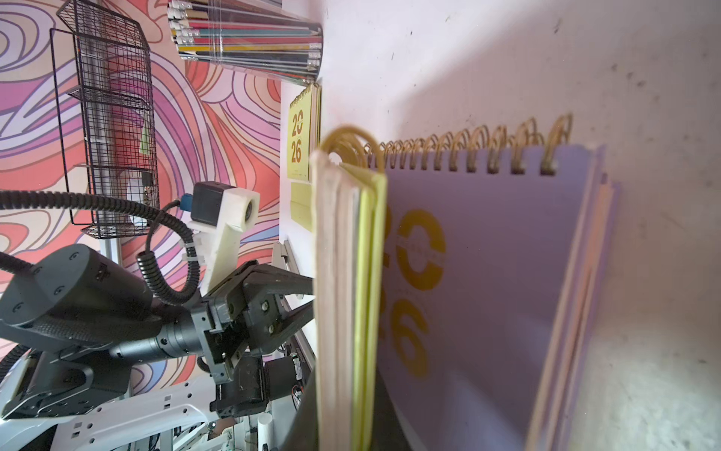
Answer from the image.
From where this photo was taken, how far away is the point at (224, 326)? A rough figure will do.
about 0.21 meters
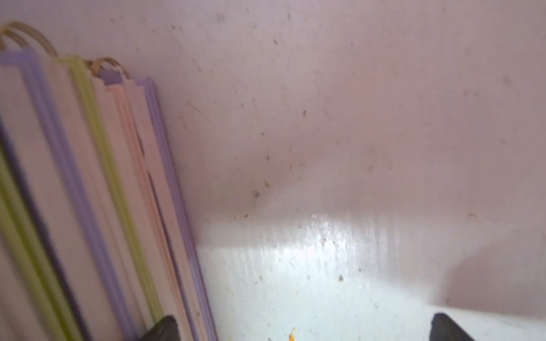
From where this photo was taken, how far away is the point at (57, 87)? A rough figure will do.
about 0.08 meters
